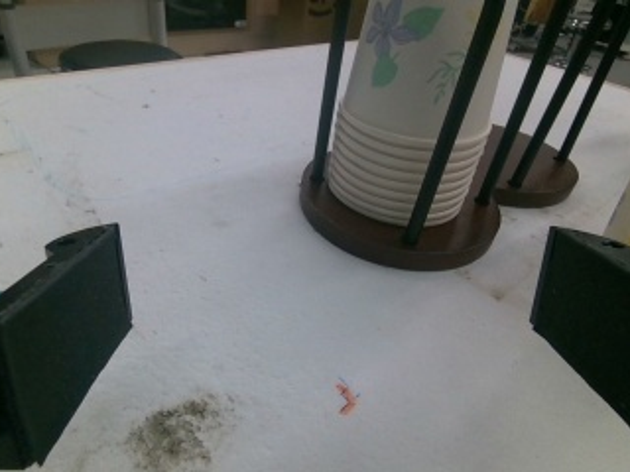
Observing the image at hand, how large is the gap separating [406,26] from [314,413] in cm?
14.4

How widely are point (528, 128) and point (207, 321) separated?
0.337 metres

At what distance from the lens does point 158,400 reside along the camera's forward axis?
5.20 inches

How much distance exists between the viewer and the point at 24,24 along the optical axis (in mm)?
1407

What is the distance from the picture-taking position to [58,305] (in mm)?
68

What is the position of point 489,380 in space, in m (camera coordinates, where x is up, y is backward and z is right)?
(-0.052, -0.157, 0.063)

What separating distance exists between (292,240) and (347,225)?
0.028 meters

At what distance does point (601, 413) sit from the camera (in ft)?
0.499

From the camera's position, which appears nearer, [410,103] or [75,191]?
[410,103]

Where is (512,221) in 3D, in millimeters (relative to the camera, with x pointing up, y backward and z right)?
(8, -248, 112)

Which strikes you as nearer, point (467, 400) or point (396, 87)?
point (467, 400)

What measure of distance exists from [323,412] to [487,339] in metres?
0.076

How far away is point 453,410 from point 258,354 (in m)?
0.069

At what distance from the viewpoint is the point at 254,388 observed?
140 millimetres

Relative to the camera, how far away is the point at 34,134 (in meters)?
0.262

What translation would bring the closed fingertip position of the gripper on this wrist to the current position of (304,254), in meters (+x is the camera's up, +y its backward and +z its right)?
(-0.001, -0.087, -0.009)

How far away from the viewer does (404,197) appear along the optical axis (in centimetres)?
19.7

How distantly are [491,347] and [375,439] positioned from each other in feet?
0.214

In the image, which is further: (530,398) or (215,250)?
(215,250)

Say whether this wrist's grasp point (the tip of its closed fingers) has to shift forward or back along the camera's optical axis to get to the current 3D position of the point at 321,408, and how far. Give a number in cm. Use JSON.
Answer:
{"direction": "forward", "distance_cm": 2.5}

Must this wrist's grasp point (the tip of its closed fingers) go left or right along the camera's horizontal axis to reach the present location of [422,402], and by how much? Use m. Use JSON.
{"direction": "right", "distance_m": 0.033}

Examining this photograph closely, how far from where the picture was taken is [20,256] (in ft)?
0.575

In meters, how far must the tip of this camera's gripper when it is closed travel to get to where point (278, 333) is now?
0.057

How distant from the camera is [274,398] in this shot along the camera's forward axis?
13.9cm

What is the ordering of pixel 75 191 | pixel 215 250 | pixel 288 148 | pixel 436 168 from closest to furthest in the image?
pixel 436 168 → pixel 215 250 → pixel 75 191 → pixel 288 148

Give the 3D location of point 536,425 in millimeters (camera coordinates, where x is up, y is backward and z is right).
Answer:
(-63, -145, 73)

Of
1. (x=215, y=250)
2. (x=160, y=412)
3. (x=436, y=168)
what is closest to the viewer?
(x=160, y=412)
